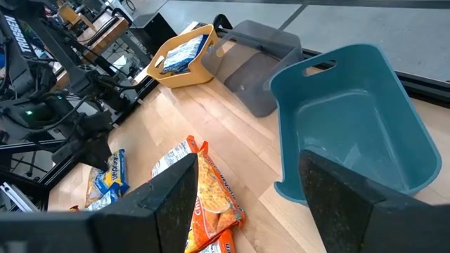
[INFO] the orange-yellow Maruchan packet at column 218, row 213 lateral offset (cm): left: 2
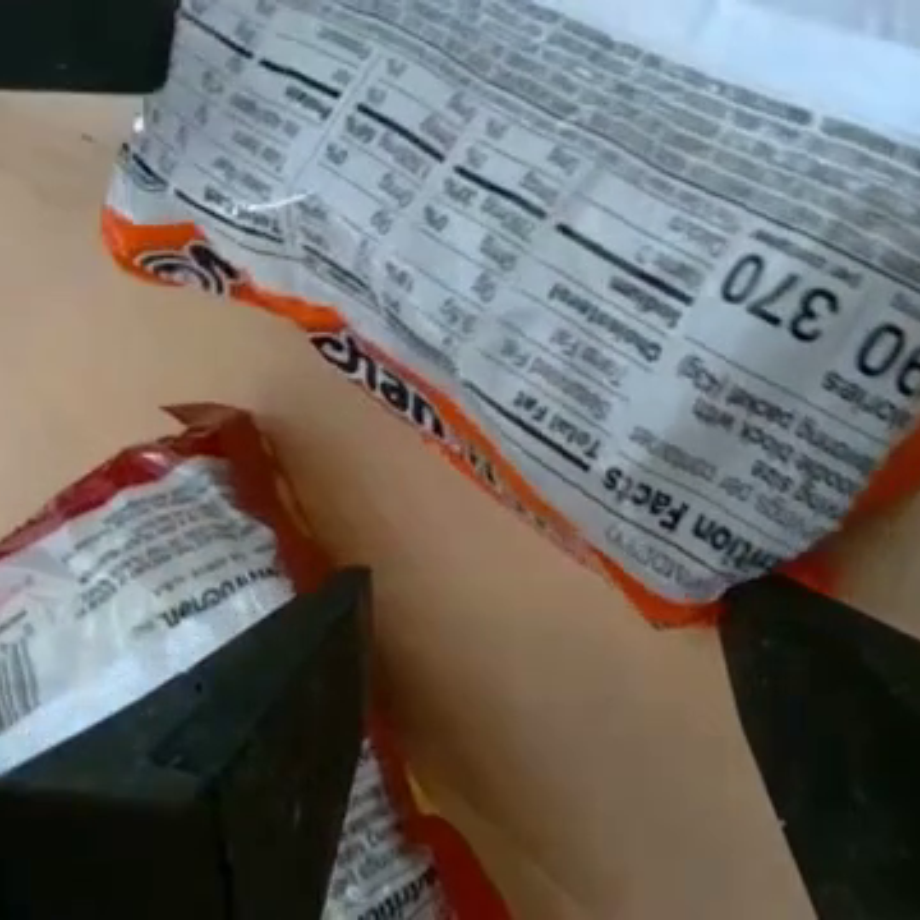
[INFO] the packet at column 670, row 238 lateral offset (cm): right: 1
